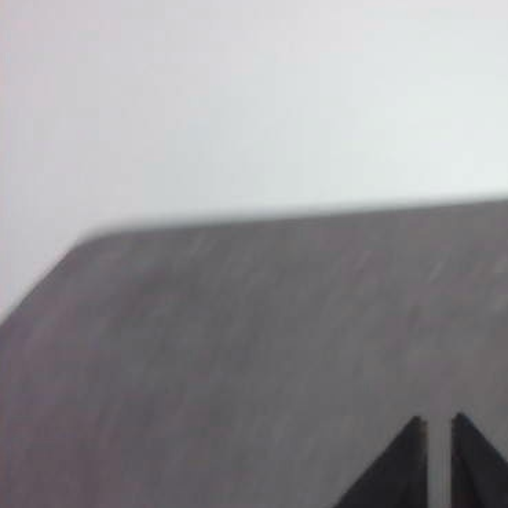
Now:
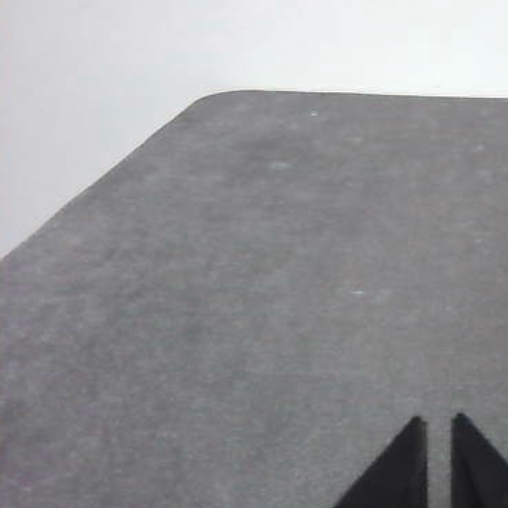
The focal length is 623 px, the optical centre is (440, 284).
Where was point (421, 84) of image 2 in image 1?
[301, 206]
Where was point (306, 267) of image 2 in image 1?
[195, 414]
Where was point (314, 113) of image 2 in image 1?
[194, 248]
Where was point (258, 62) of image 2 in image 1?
[134, 204]
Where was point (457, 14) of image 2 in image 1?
[326, 141]
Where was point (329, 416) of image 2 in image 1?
out of view
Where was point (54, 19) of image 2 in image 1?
out of view
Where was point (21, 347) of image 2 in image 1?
out of view
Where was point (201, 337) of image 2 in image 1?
out of view
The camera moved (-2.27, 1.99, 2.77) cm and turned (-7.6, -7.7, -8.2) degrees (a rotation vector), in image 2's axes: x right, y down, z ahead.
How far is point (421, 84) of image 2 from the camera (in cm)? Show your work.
Same point in image 1: (301, 206)
Lens distortion: small
Corrected for the turn = (301, 206) rotated by (7.6, 7.7, 8.2) degrees = (403, 109)
Shift in y = 109 - 84 = 25 px
Pixels from centre = 109 - 284 = -175 px
Depth = (focal length · move down - pixels from centre · move ahead) / shift = (623 · 1.99 - (-175) · 2.77) / 25 = (1239.77 - (-484.75)) / 25 = 1724.52 / 25 = 69.0 cm
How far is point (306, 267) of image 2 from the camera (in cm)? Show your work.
Same point in image 1: (195, 414)
Lens distortion: small
Corrected for the turn = (195, 414) rotated by (7.6, 7.7, 8.2) degrees = (281, 298)
Shift in y = 298 - 267 = 31 px
Pixels from centre = 298 - 284 = 14 px
Depth = (focal length · move down - pixels from centre · move ahead) / shift = (623 · 1.99 - 14 · 2.77) / 31 = (1239.77 - 38.78) / 31 = 1200.99 / 31 = 38.7 cm
